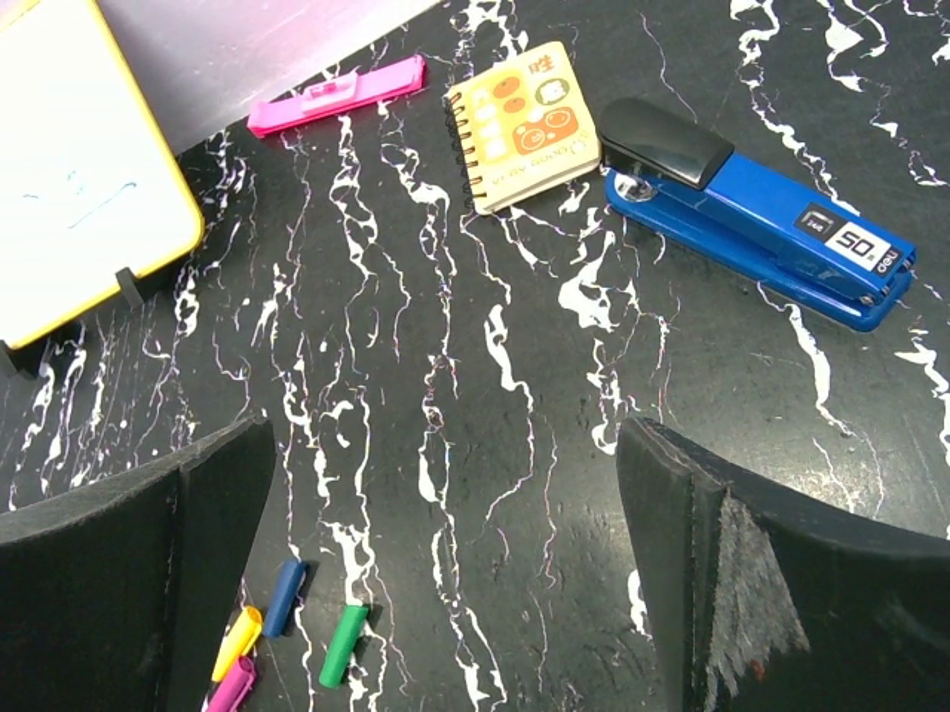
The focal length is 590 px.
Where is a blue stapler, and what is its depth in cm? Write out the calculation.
Location: (677, 178)
Edges: (599, 139), (903, 292)
Size in pixels = √((903 - 599)² + (292 - 139)²) = 340 px
Physical size ≈ 14.6 cm
Distance from the camera = focal length · physical size / size in pixels = 590 · 14.6 / 340 = 25.3 cm
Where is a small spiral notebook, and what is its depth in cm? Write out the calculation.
Location: (520, 122)
Edges: (460, 152), (583, 101)
Size in pixels = √((583 - 460)² + (152 - 101)²) = 133 px
Physical size ≈ 8.1 cm
Distance from the camera = focal length · physical size / size in pixels = 590 · 8.1 / 133 = 35.9 cm
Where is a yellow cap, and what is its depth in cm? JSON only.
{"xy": [239, 641], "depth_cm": 32.2}
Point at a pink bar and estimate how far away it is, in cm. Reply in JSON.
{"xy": [354, 89], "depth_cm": 43.9}
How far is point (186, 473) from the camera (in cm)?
10.0
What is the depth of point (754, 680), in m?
0.081
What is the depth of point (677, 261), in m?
0.297
